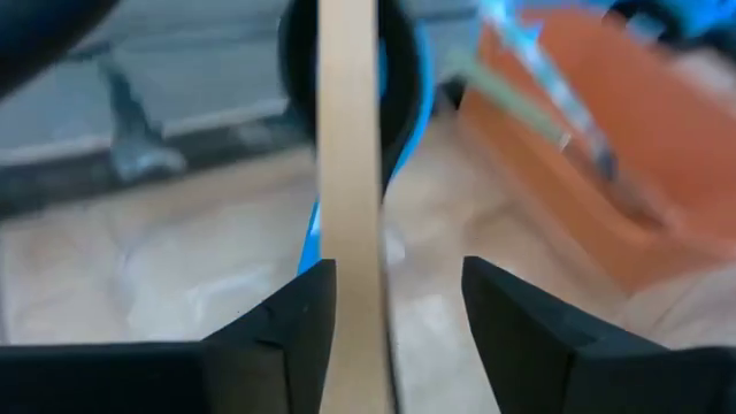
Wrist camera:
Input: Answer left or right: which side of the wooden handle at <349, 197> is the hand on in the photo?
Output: Right
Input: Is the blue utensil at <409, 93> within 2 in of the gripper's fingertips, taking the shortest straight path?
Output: No
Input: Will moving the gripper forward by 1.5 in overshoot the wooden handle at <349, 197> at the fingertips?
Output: Yes
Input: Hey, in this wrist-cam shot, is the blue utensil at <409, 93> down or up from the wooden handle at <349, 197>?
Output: Up
